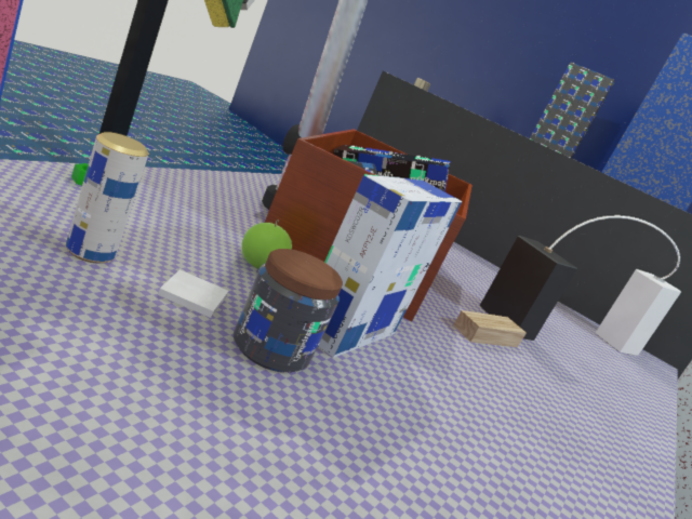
farther target (point [404, 293], the jar @ [288, 310]):
point [404, 293]
real distance the box @ [383, 256] to the block @ [489, 329] (inches):
13.3
the block @ [489, 329] z distance from camera (inches):
35.8
distance camera to point [346, 208] (inches):
33.8
the tile @ [194, 293] distance to camera (inches):
26.1
point [289, 295] camera range (inches):
22.5
